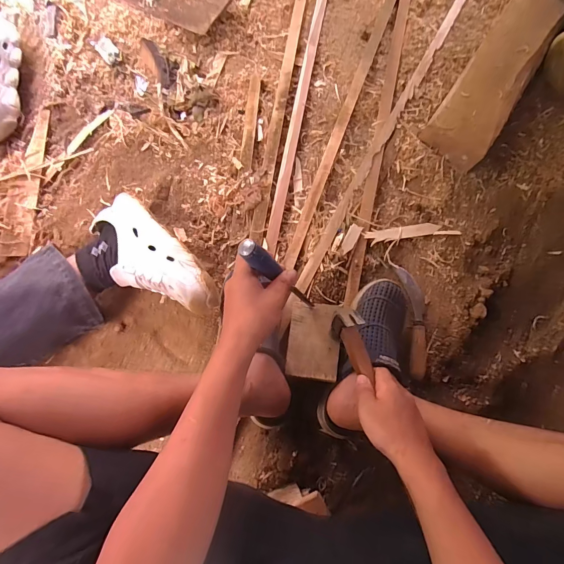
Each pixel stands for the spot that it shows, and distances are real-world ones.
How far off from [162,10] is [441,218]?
761 mm

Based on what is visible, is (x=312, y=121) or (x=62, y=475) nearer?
(x=62, y=475)

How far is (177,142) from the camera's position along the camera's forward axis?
2.334 ft

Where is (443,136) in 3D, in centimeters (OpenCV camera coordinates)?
(30.5, -27.4, 65.5)

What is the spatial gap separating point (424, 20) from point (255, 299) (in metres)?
0.778

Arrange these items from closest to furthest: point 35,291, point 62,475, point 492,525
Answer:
point 62,475, point 492,525, point 35,291

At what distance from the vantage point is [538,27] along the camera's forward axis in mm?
683

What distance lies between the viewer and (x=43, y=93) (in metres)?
0.747

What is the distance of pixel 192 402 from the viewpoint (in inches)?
13.13

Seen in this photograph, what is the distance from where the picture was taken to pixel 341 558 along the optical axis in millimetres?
341

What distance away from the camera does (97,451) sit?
341 millimetres

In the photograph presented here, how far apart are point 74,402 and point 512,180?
80.9cm

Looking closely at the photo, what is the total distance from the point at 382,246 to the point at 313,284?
151mm

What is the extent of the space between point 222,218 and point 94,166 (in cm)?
29.7

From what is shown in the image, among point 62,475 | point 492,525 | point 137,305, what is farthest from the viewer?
point 137,305

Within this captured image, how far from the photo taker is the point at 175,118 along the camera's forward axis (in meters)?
0.719

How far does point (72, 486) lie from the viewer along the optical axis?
0.285 metres

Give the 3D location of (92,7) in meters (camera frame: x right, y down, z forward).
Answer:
(-0.444, -0.645, 0.813)

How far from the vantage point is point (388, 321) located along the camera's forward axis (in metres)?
0.566

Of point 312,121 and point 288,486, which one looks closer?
point 288,486

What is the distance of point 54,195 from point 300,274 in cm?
52.3

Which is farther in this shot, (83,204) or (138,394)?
(83,204)

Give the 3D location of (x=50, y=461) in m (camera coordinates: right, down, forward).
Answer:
(-0.194, 0.150, 0.289)
